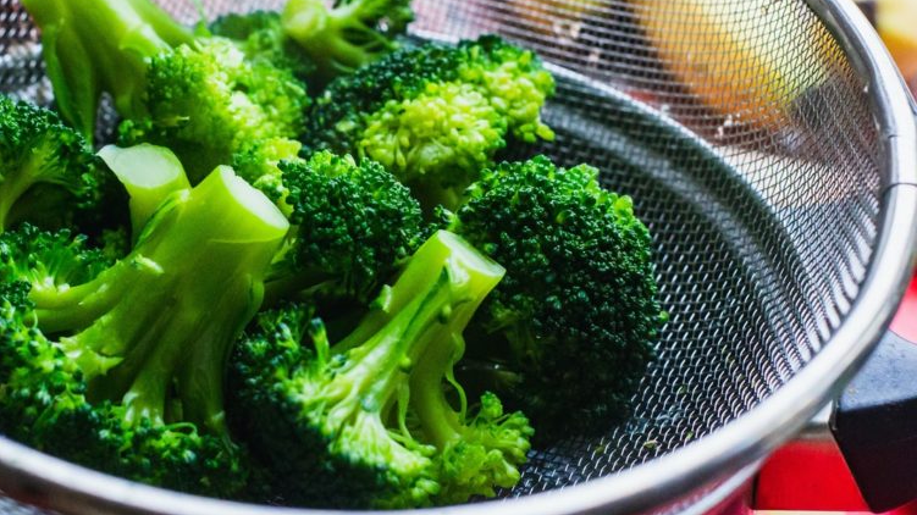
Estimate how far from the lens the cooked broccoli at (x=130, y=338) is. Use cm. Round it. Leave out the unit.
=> 35
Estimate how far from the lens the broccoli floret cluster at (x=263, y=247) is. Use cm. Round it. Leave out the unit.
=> 35
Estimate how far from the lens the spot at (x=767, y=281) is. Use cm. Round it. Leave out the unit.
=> 38
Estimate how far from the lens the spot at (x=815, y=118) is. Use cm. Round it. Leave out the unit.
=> 39
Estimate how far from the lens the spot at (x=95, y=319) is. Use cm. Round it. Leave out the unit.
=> 35
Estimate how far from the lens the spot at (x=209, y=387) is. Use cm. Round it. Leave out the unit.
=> 35
